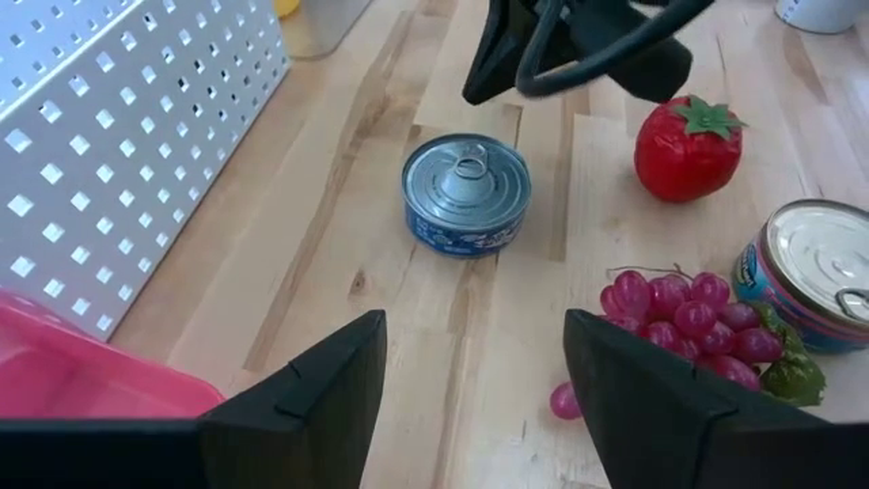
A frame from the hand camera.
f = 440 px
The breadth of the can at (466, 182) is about 79 millimetres.
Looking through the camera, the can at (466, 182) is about 277 millimetres away.
